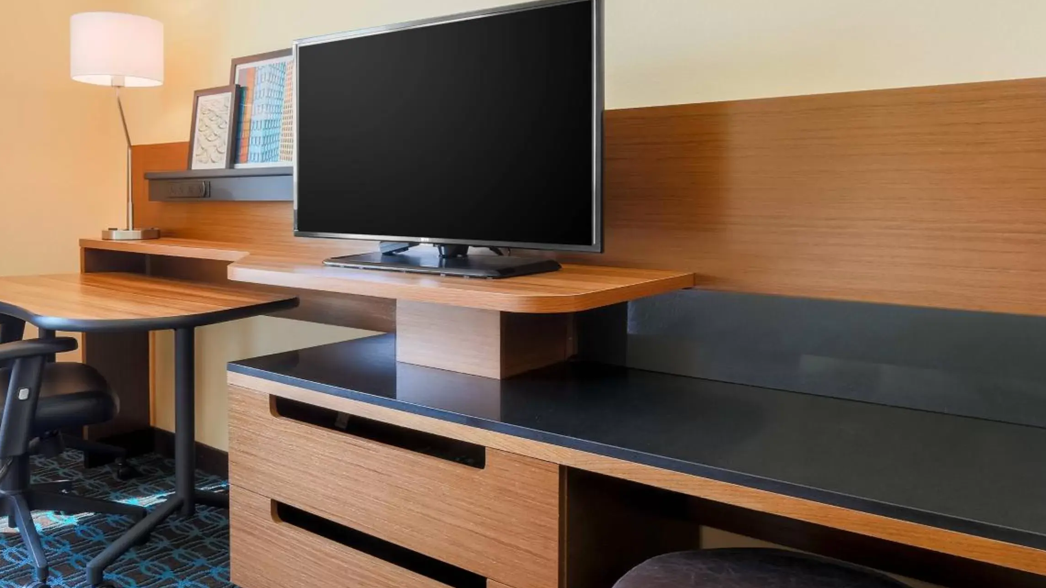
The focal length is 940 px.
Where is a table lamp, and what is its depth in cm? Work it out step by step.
Position in the image: (119, 69)
Edge pixels: (111, 13), (136, 239)
Size in the image = sqrt((136 - 111)^2 + (239 - 13)^2) = 227 px
Physical size: about 65.3 cm
Depth = focal length * physical size / size in the image = 940 * 65.3 / 227 = 270.4 cm
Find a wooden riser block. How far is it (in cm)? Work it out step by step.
Position in the image: (480, 338)
Edge pixels: (395, 334), (575, 343)
Size in the image = sqrt((575 - 395)^2 + (343 - 334)^2) = 180 px
Physical size: about 34.8 cm
Depth = focal length * physical size / size in the image = 940 * 34.8 / 180 = 181.7 cm
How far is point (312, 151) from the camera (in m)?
2.02
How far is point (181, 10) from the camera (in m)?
2.94
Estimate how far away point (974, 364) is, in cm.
148.3
